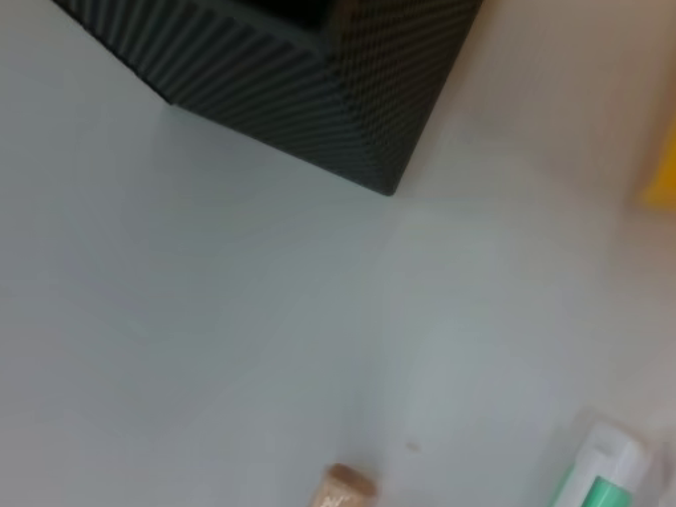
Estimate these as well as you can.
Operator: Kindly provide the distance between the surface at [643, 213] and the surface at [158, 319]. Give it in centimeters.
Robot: About 13 cm apart.
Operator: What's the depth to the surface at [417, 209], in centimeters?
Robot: 21 cm or so.
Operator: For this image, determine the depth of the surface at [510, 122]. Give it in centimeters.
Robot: It's about 21 cm away.
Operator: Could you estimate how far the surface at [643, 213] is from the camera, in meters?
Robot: Estimated at 0.20 m.
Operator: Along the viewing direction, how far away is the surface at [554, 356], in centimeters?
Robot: It's about 20 cm away.
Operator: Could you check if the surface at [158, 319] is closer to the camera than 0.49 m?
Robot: yes
